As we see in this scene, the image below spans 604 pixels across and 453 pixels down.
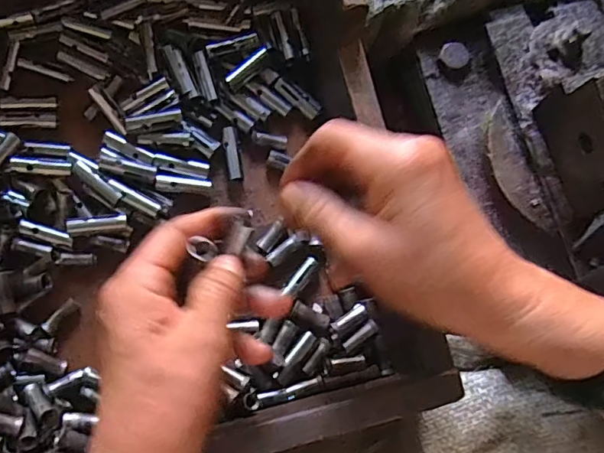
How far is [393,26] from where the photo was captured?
14.57 inches

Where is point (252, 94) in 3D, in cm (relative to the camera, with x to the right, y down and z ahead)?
(-3.5, -9.1, 36.2)

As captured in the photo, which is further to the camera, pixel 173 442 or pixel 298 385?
pixel 298 385

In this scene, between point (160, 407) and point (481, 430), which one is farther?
point (481, 430)

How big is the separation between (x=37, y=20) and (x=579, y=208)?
36.4 cm

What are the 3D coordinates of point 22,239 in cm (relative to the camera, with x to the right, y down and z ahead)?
(-17.7, 0.8, 31.3)

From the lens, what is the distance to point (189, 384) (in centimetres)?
20.6

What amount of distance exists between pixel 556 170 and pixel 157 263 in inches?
9.60

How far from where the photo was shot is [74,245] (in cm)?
32.0

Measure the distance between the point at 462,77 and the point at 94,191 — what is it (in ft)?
0.833

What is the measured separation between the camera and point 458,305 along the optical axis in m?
0.237

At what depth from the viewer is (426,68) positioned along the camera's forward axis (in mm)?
368

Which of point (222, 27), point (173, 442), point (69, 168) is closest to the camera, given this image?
point (173, 442)

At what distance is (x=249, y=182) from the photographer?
1.175ft

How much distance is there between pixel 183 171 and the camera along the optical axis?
34.4cm

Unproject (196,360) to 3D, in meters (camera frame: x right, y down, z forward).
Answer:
(-0.043, 0.054, 0.210)

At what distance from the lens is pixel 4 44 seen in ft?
1.100

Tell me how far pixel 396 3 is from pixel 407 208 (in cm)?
18.8

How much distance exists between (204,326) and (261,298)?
0.188 feet

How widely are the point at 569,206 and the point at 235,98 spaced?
0.714 ft

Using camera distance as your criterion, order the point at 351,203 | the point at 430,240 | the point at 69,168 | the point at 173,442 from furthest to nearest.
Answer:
the point at 69,168 > the point at 351,203 > the point at 430,240 > the point at 173,442

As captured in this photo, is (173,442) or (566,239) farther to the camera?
(566,239)

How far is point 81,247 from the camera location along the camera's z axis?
1.052 feet
